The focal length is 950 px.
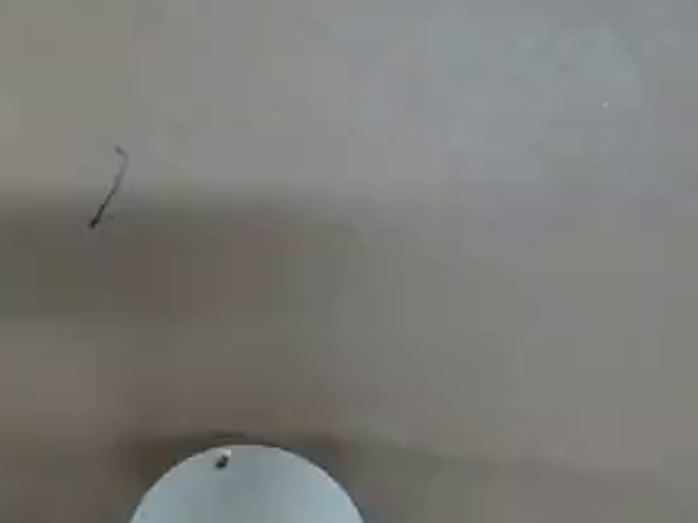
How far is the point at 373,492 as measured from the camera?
233 mm

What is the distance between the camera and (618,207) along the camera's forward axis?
0.229 m

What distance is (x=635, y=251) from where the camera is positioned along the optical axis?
0.755 ft

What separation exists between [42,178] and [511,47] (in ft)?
0.372

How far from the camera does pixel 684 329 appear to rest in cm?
23.3

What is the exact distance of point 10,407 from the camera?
22.5 cm

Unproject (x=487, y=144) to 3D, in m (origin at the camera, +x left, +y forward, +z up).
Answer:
(-0.032, 0.225, 0.027)

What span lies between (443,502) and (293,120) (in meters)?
0.101

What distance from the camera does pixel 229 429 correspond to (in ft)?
0.751

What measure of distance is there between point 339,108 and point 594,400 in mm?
94

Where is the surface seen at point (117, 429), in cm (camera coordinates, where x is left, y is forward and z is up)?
(5.7, 22.7, -4.2)

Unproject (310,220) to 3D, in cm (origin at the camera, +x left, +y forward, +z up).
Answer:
(1.0, 22.5, 0.9)

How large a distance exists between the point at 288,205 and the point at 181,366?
47mm

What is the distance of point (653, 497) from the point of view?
0.777 feet

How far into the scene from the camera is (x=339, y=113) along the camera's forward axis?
0.730 ft

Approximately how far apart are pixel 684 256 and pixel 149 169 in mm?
128

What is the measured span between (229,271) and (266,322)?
15 millimetres

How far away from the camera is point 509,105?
0.225 m
